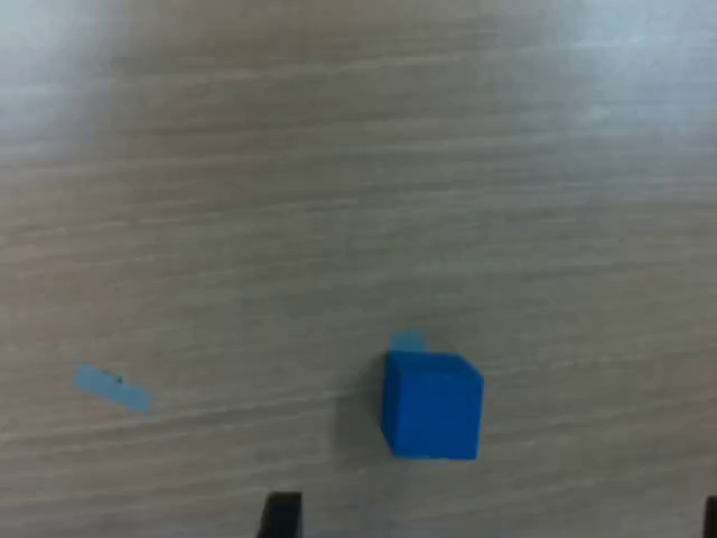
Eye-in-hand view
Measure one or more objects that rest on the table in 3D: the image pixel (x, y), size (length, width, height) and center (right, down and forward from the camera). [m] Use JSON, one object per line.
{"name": "blue cube", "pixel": [431, 408], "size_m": [0.027, 0.026, 0.028], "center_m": [0.021, 0.040, 0.212]}

